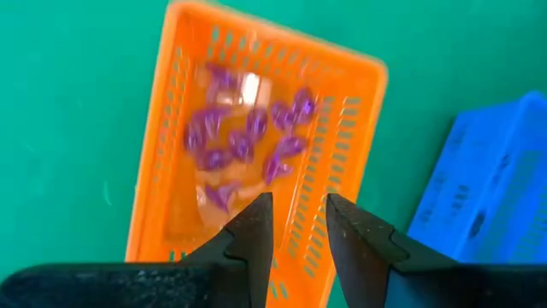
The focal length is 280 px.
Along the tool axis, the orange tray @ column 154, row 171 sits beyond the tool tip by 0.022 metres.
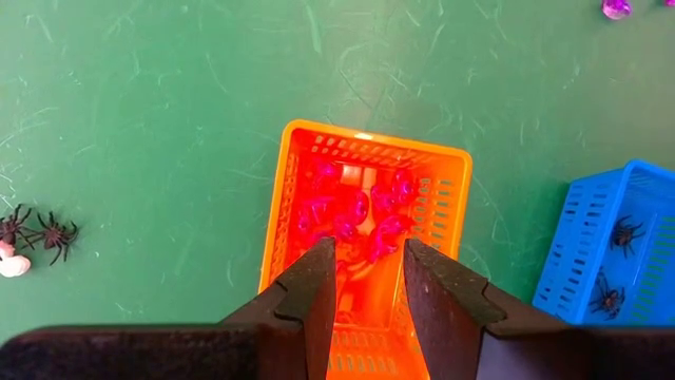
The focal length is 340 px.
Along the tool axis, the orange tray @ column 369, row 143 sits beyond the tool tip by 0.099 metres.
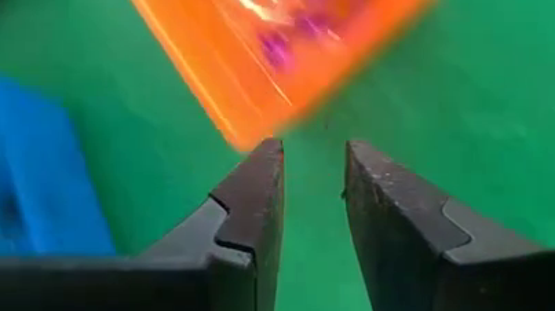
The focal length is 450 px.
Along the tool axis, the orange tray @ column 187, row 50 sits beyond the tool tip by 0.082 metres.
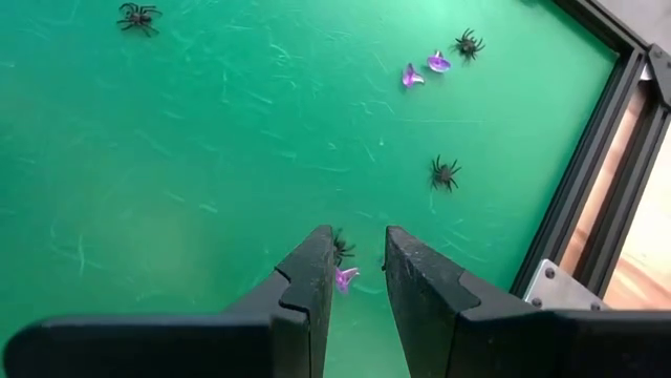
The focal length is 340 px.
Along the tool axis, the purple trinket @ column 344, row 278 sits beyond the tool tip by 0.141 metres.
